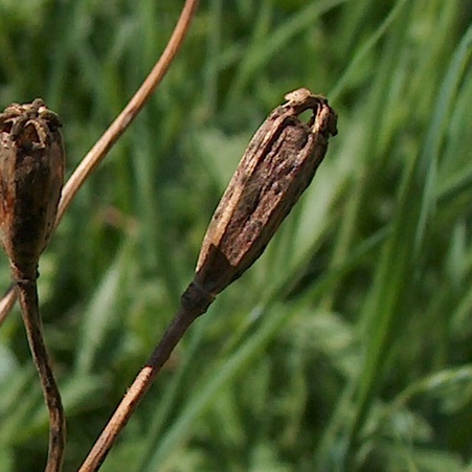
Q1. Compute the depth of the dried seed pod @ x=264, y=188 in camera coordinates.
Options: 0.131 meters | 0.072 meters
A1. 0.131 meters

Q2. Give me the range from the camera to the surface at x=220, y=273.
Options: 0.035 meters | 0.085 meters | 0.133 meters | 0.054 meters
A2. 0.133 meters

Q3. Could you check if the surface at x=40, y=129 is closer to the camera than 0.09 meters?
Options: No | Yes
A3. No

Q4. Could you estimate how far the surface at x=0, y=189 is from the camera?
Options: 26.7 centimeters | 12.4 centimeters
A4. 12.4 centimeters

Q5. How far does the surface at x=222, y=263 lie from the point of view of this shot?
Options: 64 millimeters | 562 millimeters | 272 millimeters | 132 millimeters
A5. 132 millimeters

